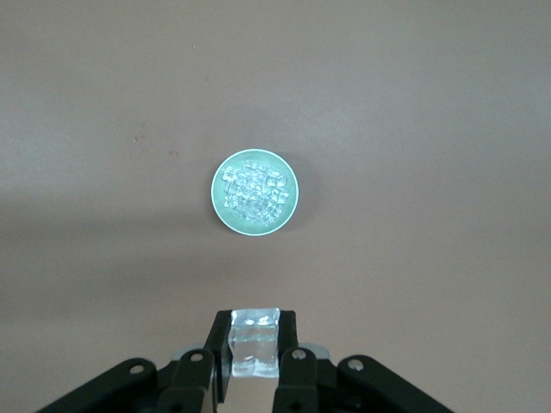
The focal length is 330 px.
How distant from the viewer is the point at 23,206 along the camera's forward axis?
556 millimetres

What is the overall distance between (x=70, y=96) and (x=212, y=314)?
0.434m

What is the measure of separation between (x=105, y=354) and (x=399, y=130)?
0.651m

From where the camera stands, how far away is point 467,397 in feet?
2.075

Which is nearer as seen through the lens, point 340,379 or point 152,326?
point 340,379

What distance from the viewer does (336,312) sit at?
59.9 cm

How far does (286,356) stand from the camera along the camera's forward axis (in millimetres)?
117

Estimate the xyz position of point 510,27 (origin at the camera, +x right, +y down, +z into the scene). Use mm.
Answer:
(383, -295, 542)

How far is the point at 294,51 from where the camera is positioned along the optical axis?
0.536 metres

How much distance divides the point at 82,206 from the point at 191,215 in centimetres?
18.5

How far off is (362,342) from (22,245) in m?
0.621

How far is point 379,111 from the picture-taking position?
21.79 inches

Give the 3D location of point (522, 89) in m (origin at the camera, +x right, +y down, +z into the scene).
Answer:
(0.412, -0.200, 0.556)

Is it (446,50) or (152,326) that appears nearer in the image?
(446,50)

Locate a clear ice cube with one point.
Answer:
(256, 346)

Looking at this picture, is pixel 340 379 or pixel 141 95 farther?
pixel 141 95

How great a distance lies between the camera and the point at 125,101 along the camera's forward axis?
538 mm

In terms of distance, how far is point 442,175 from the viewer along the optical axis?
0.572 m
